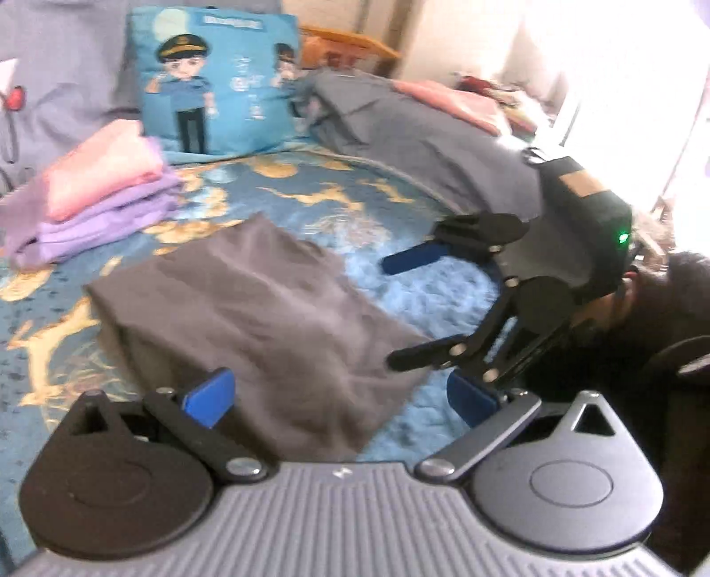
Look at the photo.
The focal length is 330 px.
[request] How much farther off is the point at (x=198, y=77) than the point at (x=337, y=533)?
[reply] about 41.9 centimeters
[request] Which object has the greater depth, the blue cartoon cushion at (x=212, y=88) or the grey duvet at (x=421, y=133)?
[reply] the grey duvet
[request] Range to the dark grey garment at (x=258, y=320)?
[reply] about 25.8 centimeters
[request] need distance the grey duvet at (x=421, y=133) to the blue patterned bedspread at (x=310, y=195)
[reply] about 28.6 centimeters
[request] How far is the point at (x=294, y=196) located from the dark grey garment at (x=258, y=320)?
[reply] about 28.7 centimeters
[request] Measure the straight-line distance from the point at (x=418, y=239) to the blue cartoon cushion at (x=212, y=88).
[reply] about 45.1 centimeters
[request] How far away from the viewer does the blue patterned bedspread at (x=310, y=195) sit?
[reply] about 50.2 centimeters
